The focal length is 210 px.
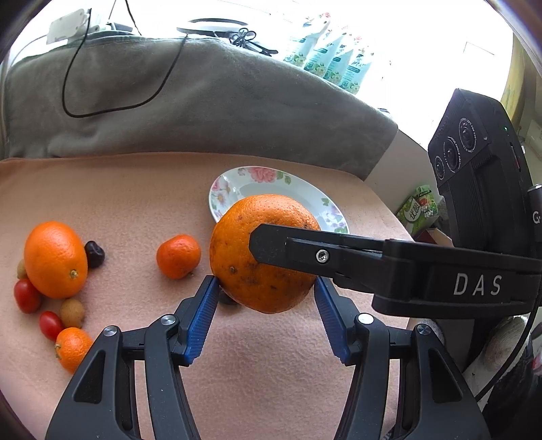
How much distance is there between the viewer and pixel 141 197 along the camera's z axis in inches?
8.80

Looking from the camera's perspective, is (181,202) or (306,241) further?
(181,202)

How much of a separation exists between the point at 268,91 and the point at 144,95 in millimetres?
180

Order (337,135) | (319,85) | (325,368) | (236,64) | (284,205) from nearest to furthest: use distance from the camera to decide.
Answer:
(284,205) → (325,368) → (236,64) → (319,85) → (337,135)

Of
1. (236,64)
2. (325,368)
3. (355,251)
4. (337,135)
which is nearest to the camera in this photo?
(355,251)

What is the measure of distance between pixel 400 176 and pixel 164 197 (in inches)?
26.67

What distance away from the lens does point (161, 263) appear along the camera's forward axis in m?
0.158

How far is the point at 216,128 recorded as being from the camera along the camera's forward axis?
0.278 metres

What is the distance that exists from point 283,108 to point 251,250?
0.287 m

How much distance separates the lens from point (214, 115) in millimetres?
261

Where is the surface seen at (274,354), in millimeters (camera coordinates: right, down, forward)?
(6, 107, 149)

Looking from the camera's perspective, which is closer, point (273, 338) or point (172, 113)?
point (273, 338)

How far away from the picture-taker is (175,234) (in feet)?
0.682

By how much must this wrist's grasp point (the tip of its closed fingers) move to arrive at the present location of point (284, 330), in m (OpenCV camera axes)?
(0.016, 0.059, 0.038)

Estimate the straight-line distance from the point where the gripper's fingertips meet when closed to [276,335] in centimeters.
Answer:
7.0

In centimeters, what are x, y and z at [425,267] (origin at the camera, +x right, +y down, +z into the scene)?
(4.2, 1.1, 4.3)

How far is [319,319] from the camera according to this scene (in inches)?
7.39

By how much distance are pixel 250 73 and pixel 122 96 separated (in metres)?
0.183

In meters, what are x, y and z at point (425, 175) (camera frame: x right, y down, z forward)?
(0.611, -0.191, 0.619)

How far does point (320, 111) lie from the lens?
1.070 ft

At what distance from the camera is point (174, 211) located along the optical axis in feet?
0.751

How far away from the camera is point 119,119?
20.8cm

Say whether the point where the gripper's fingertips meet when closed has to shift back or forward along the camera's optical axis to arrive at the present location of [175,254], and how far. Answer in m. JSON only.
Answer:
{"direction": "forward", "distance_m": 0.026}

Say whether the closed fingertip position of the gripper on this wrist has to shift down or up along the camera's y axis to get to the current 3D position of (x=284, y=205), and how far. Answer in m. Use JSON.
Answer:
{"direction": "up", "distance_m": 0.045}

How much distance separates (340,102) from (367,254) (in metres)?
0.372

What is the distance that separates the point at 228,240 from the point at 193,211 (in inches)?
5.88

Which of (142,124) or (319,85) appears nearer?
(142,124)
